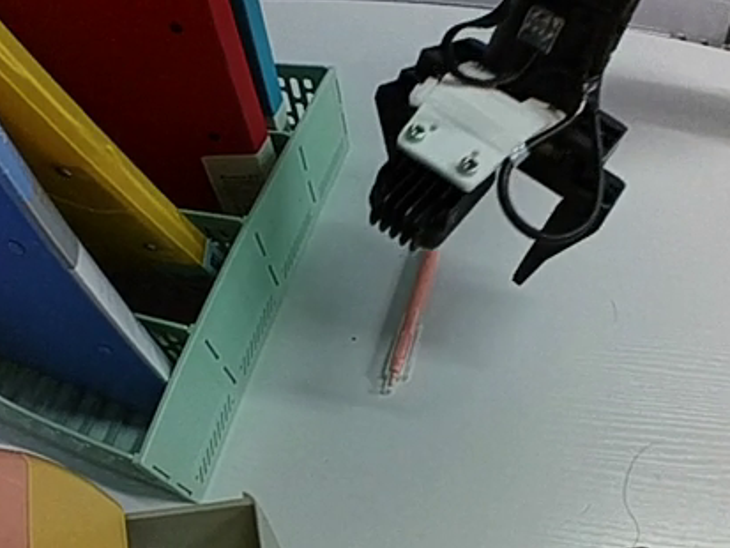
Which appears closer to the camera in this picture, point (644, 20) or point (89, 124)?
point (89, 124)

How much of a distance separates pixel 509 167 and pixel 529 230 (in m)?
0.06

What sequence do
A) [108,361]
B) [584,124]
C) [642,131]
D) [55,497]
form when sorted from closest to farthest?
[55,497] < [584,124] < [108,361] < [642,131]

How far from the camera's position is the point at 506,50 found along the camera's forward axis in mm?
256

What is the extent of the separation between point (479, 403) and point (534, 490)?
0.221ft

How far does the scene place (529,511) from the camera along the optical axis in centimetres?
33.5

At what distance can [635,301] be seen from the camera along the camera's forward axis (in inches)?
16.05

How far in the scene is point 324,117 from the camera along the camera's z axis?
456 mm

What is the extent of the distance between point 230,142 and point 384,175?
184 millimetres

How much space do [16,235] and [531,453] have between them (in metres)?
0.31

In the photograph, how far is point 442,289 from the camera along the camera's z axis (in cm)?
43.3

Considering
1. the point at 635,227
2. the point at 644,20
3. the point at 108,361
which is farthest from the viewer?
the point at 644,20

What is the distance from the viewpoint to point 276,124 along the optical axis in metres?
0.42

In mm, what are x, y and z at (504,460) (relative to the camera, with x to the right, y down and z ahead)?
(86, 116, 356)

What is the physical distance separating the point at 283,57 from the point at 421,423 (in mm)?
432

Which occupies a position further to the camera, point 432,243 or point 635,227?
point 635,227

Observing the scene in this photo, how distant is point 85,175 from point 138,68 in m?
0.12

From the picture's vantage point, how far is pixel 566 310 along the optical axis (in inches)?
16.19

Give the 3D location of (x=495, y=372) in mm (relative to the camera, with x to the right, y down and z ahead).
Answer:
(87, 65, 391)

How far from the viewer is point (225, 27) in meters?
0.32

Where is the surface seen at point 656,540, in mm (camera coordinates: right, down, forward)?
(177, 162, 312)

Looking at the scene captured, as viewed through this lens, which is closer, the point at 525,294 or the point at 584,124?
the point at 584,124

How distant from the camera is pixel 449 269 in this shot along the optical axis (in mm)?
442
